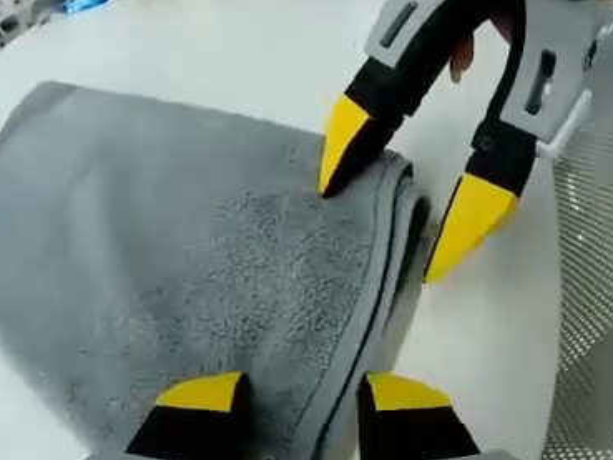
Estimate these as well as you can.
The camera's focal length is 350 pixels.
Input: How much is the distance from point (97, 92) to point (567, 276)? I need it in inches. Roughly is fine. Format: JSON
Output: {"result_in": 14}
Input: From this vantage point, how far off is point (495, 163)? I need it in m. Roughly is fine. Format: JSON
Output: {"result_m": 0.11}
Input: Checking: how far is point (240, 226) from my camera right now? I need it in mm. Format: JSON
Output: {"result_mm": 155}
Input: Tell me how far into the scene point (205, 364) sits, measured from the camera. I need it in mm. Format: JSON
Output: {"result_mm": 115}
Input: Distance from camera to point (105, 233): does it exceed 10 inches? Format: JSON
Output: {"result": false}
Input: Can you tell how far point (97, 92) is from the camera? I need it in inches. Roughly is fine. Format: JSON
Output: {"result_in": 9}
